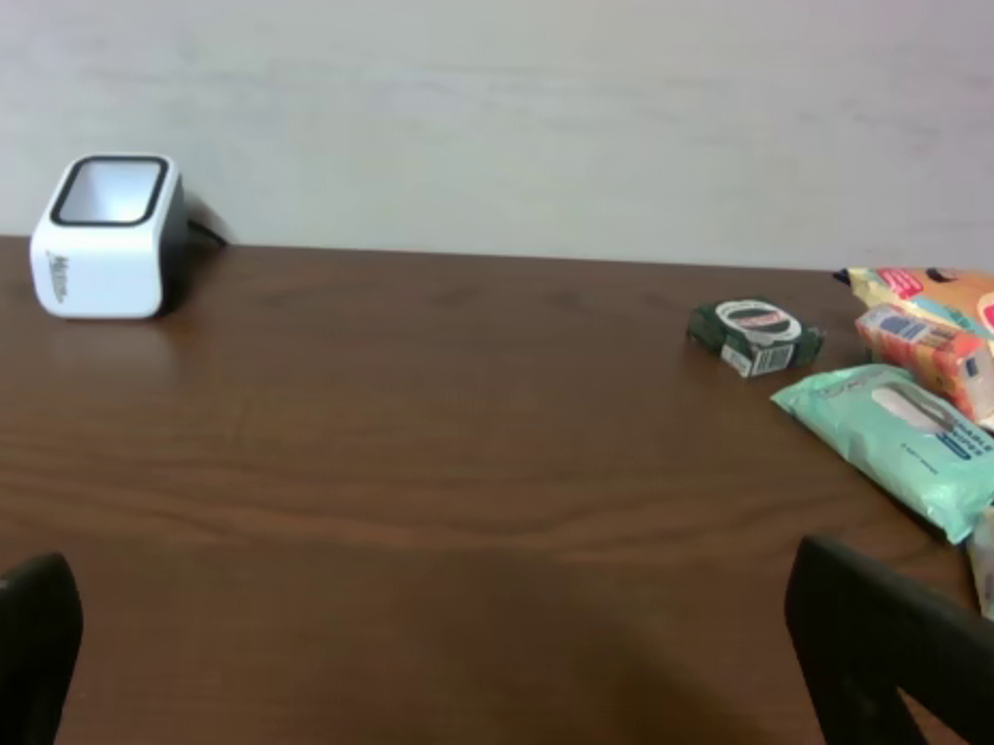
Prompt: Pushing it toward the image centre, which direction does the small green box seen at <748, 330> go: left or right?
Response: Left

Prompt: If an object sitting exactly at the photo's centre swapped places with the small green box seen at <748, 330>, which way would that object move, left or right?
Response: Right

